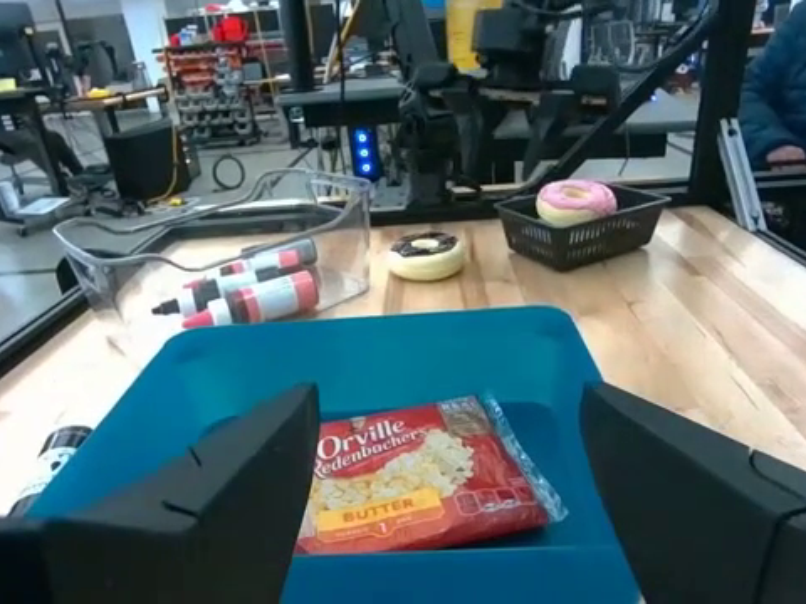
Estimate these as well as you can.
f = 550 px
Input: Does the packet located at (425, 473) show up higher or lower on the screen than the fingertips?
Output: Lower.
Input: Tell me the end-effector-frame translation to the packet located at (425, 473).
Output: Right 0.001 metres / down 0.126 metres / forward 0.144 metres.
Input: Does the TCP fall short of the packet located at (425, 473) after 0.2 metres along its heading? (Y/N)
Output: N.
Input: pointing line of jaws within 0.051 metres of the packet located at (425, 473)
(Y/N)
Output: N.
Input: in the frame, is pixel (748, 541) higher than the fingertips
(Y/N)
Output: N.
